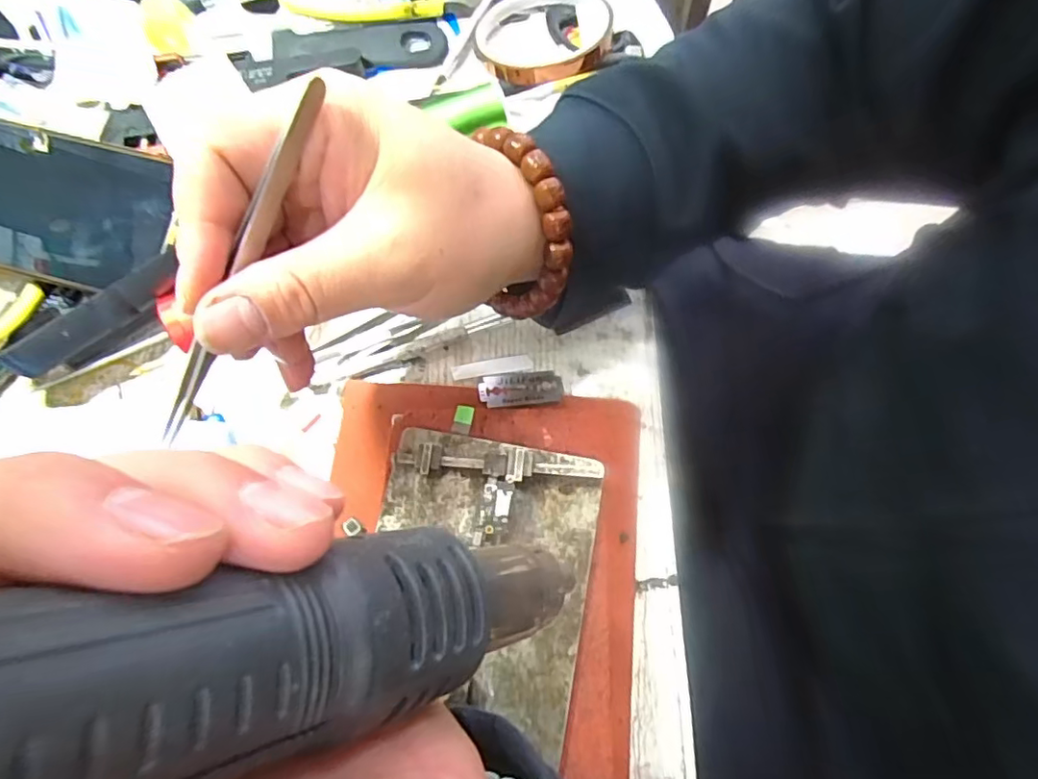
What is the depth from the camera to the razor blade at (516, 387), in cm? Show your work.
Edges: (477, 392), (563, 385)
Real span across the view ~ 4.4 cm
Span in the image = sqrt((563 - 477)**2 + (392 - 385)**2) = 86 px
Focal length ~ 590 px
Depth = focal length * real span / span in the image = 590 * 4.4 / 86 = 30.2 cm
